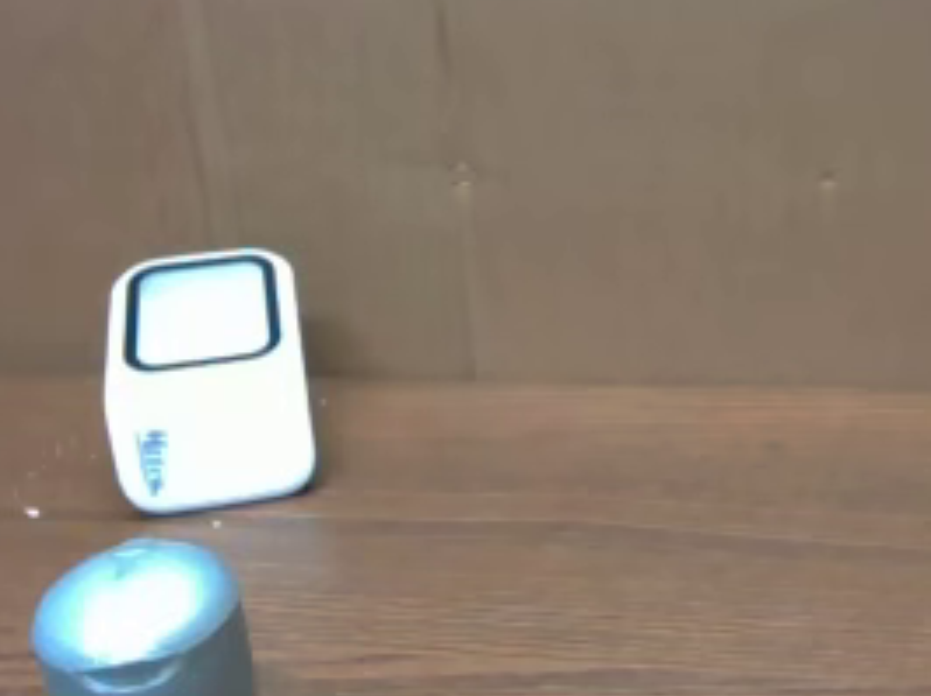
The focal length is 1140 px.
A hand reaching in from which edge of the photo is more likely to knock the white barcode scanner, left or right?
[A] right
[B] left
[B] left

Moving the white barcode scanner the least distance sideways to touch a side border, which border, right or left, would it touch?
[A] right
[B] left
[B] left

